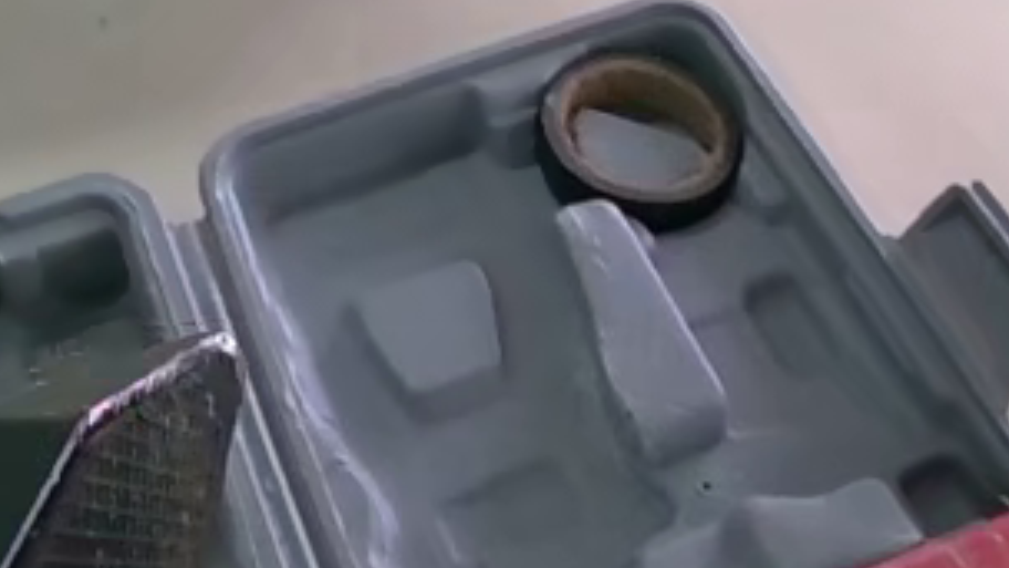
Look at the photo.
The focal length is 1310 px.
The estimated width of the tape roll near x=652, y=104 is 1.7 inches.
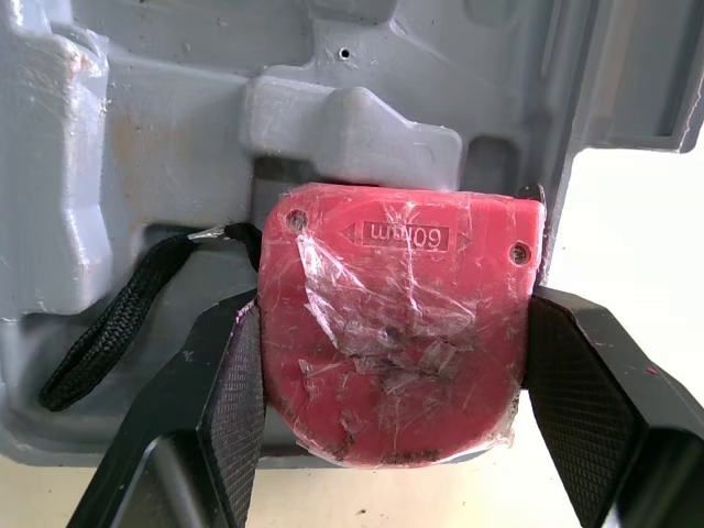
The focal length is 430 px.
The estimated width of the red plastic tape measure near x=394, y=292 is 2.1 inches.
